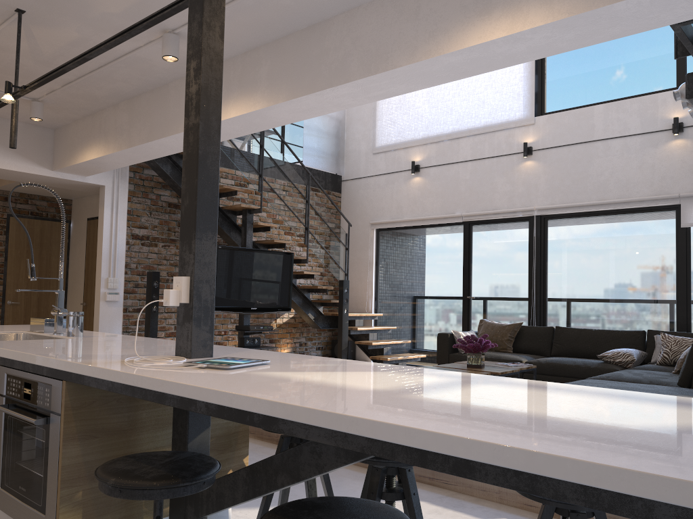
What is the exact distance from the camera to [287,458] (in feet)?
5.87

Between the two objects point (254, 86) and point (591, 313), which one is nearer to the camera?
point (254, 86)

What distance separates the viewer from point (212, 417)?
8.06 feet

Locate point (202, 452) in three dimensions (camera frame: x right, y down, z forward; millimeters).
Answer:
(-524, 667, 2176)

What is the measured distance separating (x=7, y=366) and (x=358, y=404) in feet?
5.81

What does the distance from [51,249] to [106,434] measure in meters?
6.69

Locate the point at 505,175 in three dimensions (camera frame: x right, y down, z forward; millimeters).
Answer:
(2066, -1217, 7812)

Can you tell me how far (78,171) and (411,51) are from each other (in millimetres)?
4395

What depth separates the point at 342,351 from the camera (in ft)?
26.5

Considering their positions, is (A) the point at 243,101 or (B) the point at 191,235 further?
(A) the point at 243,101

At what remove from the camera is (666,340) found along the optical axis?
573cm

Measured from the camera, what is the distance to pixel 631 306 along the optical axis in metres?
6.78

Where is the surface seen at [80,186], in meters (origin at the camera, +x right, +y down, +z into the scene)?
(-3.04, -0.94, 6.88)

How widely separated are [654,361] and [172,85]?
5104mm

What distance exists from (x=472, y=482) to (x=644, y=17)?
259cm

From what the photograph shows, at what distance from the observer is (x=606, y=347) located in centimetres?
633

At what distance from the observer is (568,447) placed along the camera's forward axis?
94cm

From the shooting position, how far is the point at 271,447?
455 cm

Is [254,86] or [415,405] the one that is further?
[254,86]

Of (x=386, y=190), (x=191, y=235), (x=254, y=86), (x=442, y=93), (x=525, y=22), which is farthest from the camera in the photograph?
(x=386, y=190)

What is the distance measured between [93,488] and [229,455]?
1.91 ft

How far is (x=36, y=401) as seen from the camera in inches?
85.4

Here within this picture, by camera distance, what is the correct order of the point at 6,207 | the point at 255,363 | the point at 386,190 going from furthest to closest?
1. the point at 386,190
2. the point at 6,207
3. the point at 255,363
